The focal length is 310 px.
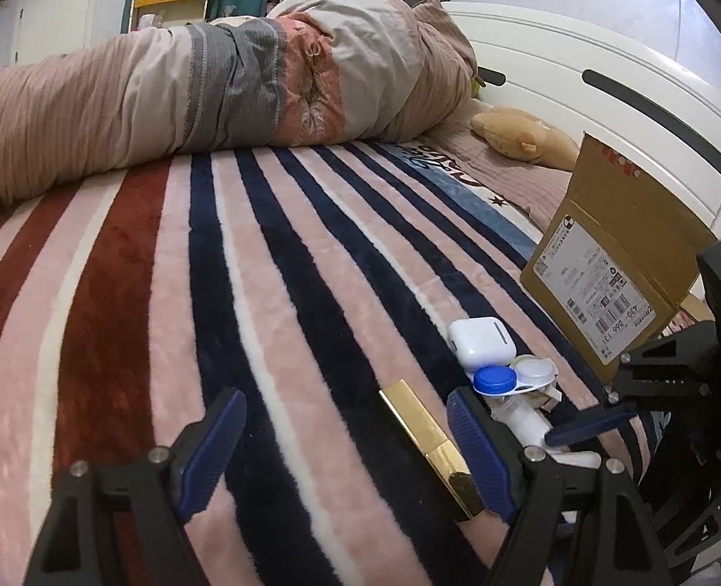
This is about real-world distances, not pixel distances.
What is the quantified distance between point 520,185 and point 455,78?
0.885 feet

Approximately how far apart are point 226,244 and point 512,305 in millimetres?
269

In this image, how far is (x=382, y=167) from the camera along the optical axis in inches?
19.23

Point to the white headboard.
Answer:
(600, 98)

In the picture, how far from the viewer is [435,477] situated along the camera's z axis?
140 millimetres

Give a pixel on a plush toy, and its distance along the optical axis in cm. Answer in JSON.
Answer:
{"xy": [524, 133], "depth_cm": 45.8}

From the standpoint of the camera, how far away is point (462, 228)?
1.224 ft

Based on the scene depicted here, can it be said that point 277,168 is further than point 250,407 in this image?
Yes

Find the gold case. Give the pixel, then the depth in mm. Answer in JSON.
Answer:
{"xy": [429, 441], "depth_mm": 144}

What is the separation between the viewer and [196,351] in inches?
6.55

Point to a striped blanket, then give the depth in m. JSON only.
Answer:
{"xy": [246, 279], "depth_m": 0.223}

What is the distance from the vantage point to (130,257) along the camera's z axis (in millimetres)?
214

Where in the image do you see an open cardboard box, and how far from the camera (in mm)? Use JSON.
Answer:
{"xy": [600, 264], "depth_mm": 211}

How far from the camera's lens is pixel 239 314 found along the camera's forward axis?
0.20m

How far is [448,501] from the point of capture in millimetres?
130

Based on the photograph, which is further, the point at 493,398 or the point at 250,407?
the point at 493,398

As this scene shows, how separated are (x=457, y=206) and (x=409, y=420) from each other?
1.172 ft

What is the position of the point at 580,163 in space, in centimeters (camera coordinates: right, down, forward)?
(19.7, -11.7, 20.6)

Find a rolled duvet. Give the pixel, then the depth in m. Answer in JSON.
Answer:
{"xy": [196, 83], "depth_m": 0.310}

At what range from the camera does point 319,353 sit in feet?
0.61

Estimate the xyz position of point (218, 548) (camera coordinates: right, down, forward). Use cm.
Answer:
(-6.1, 11.2, 9.0)

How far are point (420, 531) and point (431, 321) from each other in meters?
0.15

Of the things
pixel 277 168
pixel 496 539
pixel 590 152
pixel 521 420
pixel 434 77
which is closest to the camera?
pixel 496 539
